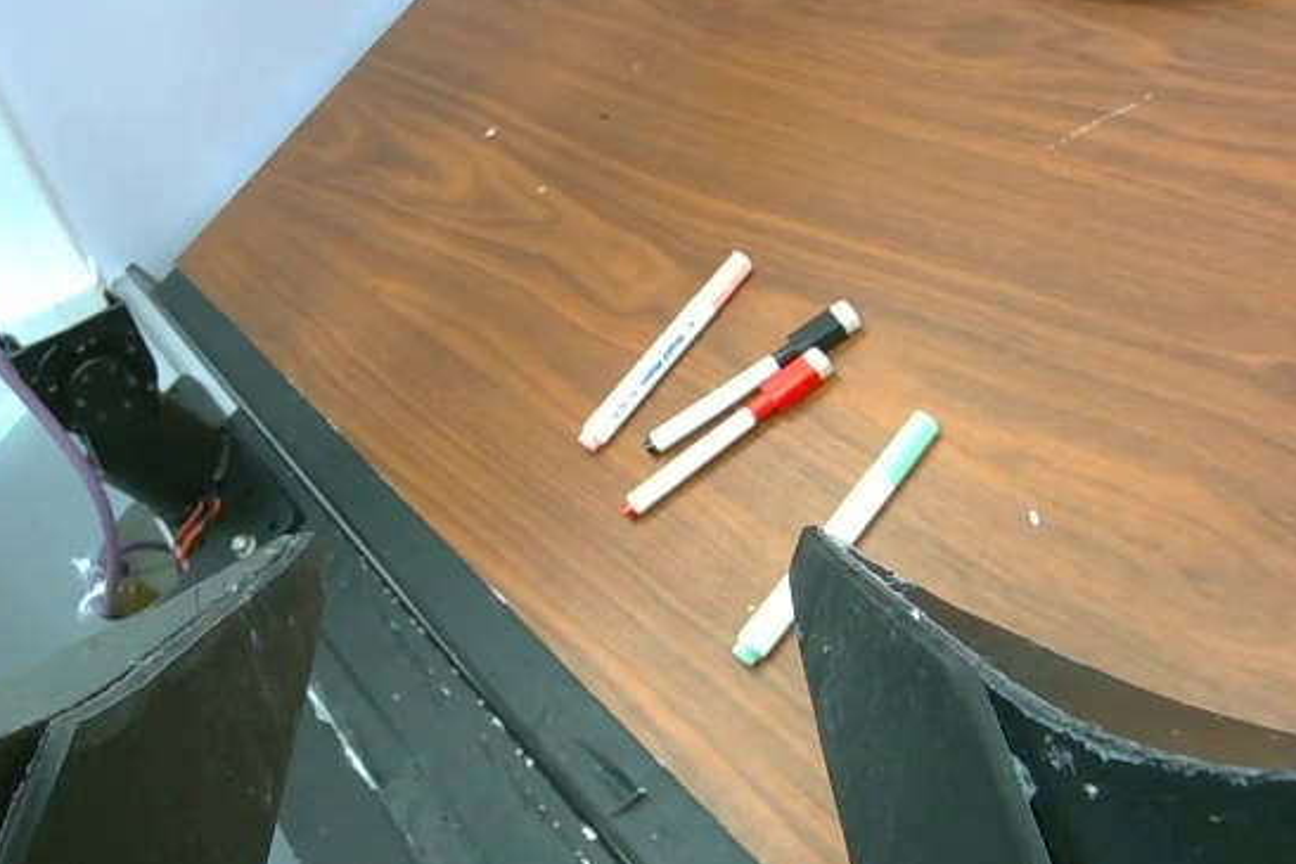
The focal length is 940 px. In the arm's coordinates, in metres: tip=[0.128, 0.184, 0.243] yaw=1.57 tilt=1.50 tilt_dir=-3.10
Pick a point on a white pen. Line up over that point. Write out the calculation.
White pen: pixel (697, 313)
Where the gripper would land: (882, 832)
Offset right in the image ≈ -0.041 m
Offset up in the image ≈ 0.242 m
Image right, in the arm's axes = (cos(yaw), sin(yaw)) = (cos(1.57), sin(1.57)) = (0.001, 1.000)
Image up, in the arm's axes = (-sin(yaw), cos(yaw)) = (-1.000, 0.001)
Move = offset right * image right + offset up * image up = -0.041 * (0.001, 1.000) + 0.242 * (-1.000, 0.001) = (-0.242, -0.041) m
New position = tip + move = (0.128, 0.184) + (-0.242, -0.041) = (-0.114, 0.143) m
Distance to move = sqrt((-0.242)^2 + (-0.041)^2) = 0.245 m
Already lined up (within 0.02 m)? 0.245 >= 0.02, so no
